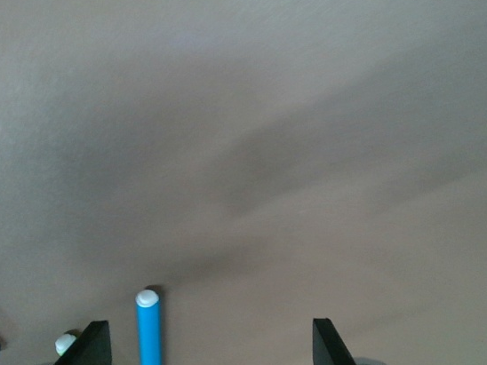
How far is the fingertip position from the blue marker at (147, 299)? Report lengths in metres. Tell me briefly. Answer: 0.104 metres away.
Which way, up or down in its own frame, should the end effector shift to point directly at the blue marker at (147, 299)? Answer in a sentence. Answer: It's down in the gripper's frame.
